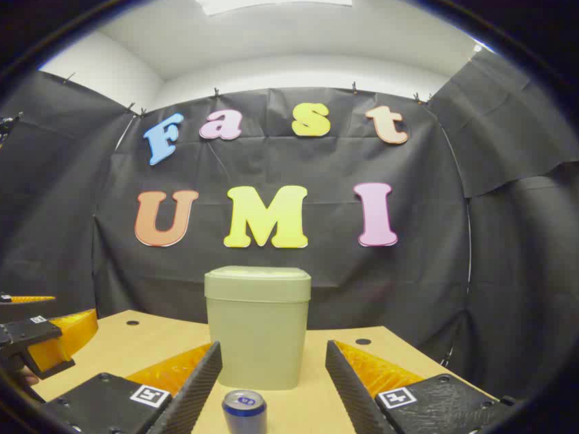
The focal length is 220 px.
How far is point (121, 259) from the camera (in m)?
0.852
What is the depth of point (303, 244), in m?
0.887
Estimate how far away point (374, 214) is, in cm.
81.8
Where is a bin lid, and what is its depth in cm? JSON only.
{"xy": [249, 284], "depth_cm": 37.9}
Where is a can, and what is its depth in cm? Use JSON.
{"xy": [243, 405], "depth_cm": 23.7}
